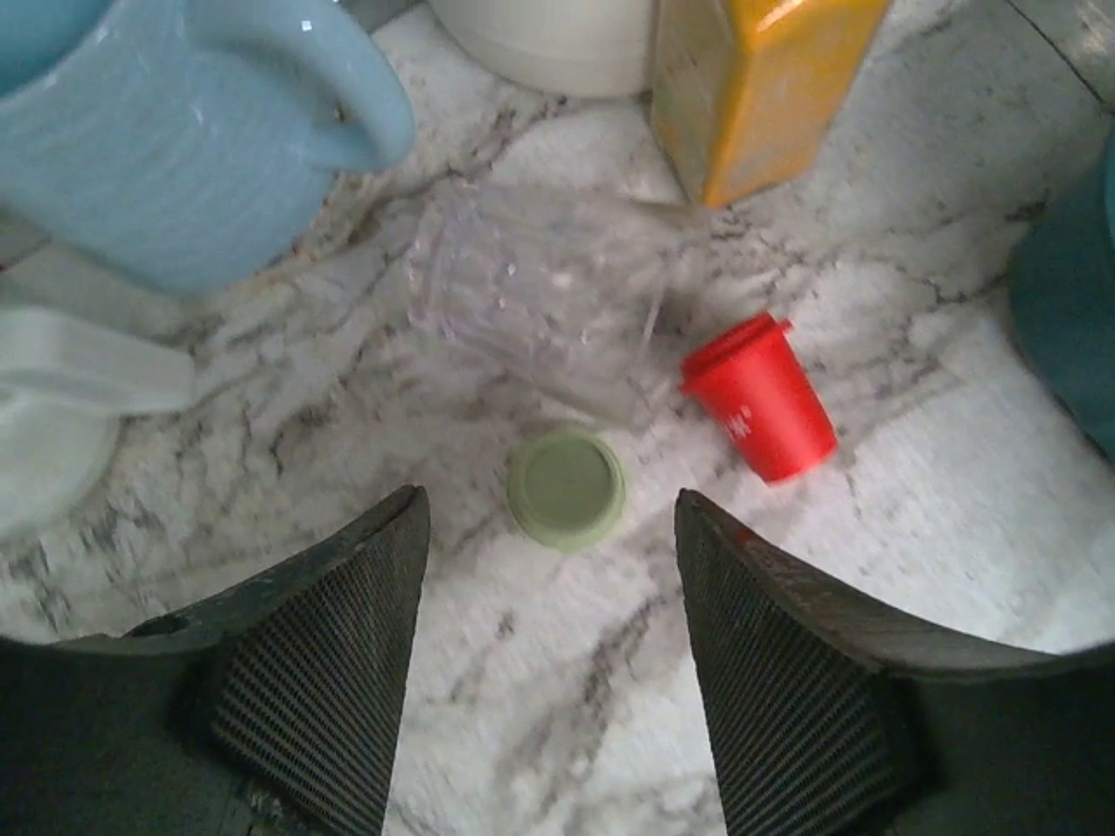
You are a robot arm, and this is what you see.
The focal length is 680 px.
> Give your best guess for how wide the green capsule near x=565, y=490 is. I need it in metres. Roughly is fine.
It's about 0.03 metres across.
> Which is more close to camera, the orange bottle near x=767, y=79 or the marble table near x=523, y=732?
The nearer one is the orange bottle.
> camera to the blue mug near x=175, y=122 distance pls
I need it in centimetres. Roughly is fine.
17 centimetres.
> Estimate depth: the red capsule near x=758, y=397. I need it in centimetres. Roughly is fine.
Maybe 18 centimetres.
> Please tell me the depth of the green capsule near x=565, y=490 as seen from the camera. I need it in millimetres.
Approximately 172 millimetres.
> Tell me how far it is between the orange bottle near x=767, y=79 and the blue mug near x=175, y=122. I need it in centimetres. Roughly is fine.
About 15 centimetres.
